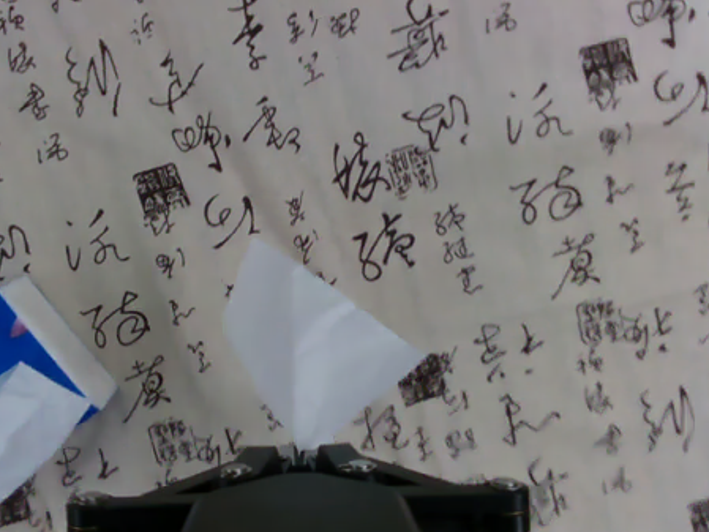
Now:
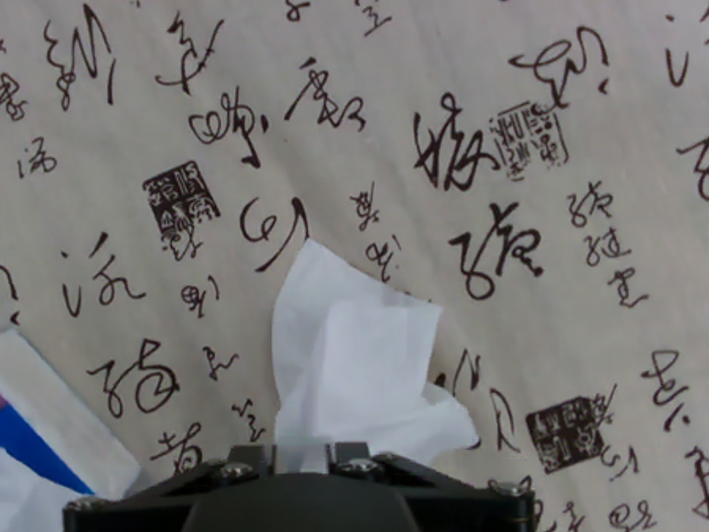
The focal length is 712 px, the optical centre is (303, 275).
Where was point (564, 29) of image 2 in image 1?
[441, 95]
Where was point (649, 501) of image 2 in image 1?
[473, 430]
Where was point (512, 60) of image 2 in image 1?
[404, 114]
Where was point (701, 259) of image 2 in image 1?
[520, 264]
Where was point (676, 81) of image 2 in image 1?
[512, 140]
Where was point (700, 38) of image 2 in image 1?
[531, 111]
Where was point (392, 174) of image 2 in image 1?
[316, 186]
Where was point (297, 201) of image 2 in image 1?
[247, 199]
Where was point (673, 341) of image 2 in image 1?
[496, 319]
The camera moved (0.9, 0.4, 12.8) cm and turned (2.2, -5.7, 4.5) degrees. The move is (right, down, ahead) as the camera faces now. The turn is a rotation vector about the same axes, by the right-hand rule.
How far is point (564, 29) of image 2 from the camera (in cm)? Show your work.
Match in image 1: (441, 95)
Lens distortion: small
Without the rotation = (441, 95) rotated by (-2.2, 5.7, -4.5) degrees = (501, 107)
Disparity in y = 107 - 29 = 78 px
Pixels from centre = 107 - 275 = -168 px
Depth = (focal length * move down - pixels from centre * move ahead) / disparity = (712 * 0.4 - (-168) * 12.8) / 78 = (284.8 - (-2150.4)) / 78 = 2435.2 / 78 = 31.2 cm
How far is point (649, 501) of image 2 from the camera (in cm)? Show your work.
Match in image 1: (473, 430)
Lens distortion: small
Without the rotation = (473, 430) rotated by (-2.2, 5.7, -4.5) degrees = (565, 447)
Disparity in x = 565 - 649 = -84 px
Pixels from centre = 565 - 303 = 262 px
Depth = (focal length * move right - pixels from centre * move ahead) / disparity = (712 * 0.9 - 262 * 12.8) / (-84) = (640.8 - 3353.6) / (-84) = -2712.8 / (-84) = 32.3 cm
